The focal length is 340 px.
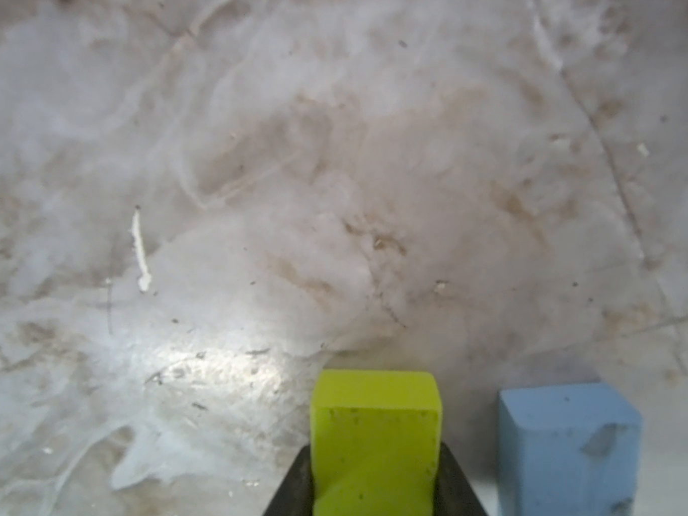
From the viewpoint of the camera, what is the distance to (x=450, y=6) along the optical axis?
0.070 metres

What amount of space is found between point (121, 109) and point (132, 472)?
0.092m

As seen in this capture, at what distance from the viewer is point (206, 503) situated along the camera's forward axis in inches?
4.05

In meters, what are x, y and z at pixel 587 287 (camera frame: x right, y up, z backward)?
(0.061, -0.007, -0.079)

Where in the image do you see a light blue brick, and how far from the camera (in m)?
(568,479), 0.074 m

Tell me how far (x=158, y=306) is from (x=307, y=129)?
0.184ft

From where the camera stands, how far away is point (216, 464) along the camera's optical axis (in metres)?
0.100

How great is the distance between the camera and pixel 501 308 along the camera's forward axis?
82 mm

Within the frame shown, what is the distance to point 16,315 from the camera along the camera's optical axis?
9.5 centimetres

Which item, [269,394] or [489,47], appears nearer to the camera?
[489,47]

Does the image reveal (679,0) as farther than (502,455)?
No

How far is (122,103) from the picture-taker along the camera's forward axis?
8.1cm

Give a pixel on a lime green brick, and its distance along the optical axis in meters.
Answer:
(375,442), 0.074 meters

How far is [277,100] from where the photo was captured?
0.077 meters

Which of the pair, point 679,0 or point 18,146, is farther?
point 18,146

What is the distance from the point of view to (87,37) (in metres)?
0.079

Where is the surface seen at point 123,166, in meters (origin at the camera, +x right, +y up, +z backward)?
(-0.050, 0.019, -0.084)

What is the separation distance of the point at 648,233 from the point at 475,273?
0.042 metres

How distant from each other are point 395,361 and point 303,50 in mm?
71
